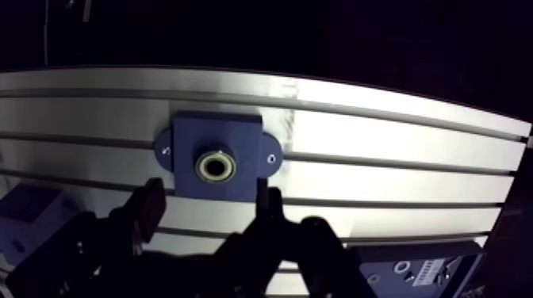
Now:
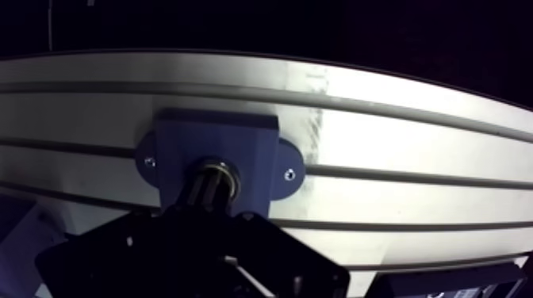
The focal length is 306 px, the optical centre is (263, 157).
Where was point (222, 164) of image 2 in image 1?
[220, 152]
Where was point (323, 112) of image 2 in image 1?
[295, 112]
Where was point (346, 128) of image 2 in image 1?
[313, 124]
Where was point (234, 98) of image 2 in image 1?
[229, 103]
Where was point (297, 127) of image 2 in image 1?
[276, 124]
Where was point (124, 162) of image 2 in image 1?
[144, 153]
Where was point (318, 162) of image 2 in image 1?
[292, 149]
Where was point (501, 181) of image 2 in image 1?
[451, 166]
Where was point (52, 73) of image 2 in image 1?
[85, 82]
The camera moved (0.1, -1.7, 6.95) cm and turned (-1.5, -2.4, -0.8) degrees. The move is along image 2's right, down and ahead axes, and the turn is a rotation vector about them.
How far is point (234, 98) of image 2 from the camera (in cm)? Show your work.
In image 1: (229, 103)
Lens distortion: small
With the camera's turn undone = (229, 103) rotated by (1.5, 2.4, 0.8) degrees = (243, 95)
Parallax in x = 243 - 234 = 9 px, too small to triangulate
Estimated depth: about 19.4 cm
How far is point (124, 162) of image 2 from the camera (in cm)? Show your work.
In image 1: (144, 153)
Lens distortion: too large to triangulate
Estimated depth: about 21.3 cm
